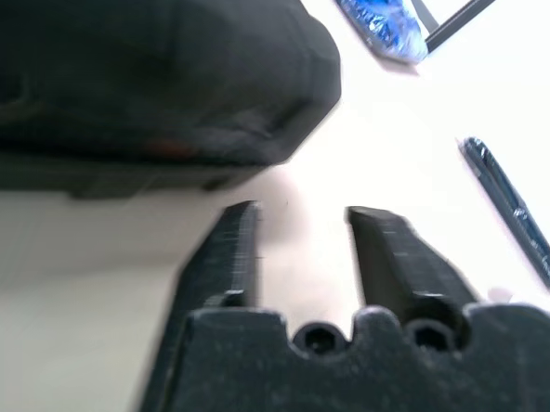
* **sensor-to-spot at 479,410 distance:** 0.047m
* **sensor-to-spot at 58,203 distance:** 0.096m
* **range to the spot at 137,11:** 0.081m
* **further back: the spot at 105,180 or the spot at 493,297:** the spot at 493,297
